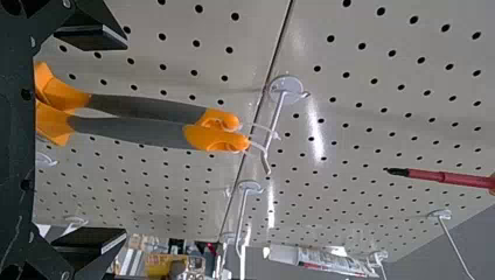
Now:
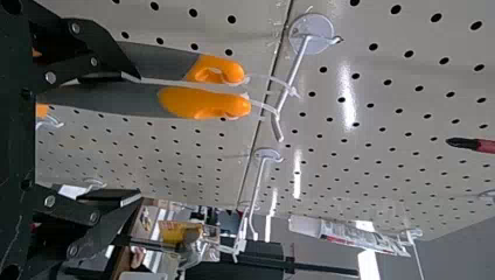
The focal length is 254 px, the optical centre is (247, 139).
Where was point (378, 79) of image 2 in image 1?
[338, 123]
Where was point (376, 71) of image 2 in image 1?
[336, 117]
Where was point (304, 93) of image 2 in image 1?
[281, 134]
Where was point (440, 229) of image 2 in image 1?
[402, 249]
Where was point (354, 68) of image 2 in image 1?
[319, 114]
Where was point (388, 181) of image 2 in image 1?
[353, 207]
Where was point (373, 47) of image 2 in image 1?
[332, 99]
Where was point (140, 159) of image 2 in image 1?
[128, 194]
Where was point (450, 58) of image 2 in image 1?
[387, 108]
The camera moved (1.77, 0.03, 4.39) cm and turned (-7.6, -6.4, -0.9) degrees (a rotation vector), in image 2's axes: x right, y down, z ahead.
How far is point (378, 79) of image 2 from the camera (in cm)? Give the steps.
In image 1: (338, 123)
Lens distortion: small
Corrected for the turn = (338, 123) rotated by (7.6, 6.4, 0.9) degrees = (374, 89)
Parallax in y = 89 − 79 = 10 px
Pixels from centre = 89 − 139 = -50 px
Depth = (focal length × move down − pixels from centre × move ahead) ÷ parallax = (254 × 0.03 − (-50) × 4.39) ÷ 10 = (7.62 − (-219.5)) ÷ 10 = 227.12 ÷ 10 = 22.7 cm
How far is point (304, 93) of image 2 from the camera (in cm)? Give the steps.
In image 1: (281, 134)
Lens distortion: small
Corrected for the turn = (281, 134) rotated by (7.6, 6.4, 0.9) degrees = (311, 100)
Parallax in x = 311 − 304 = 7 px, too small to triangulate
Depth by eye ≈ 24.1 cm
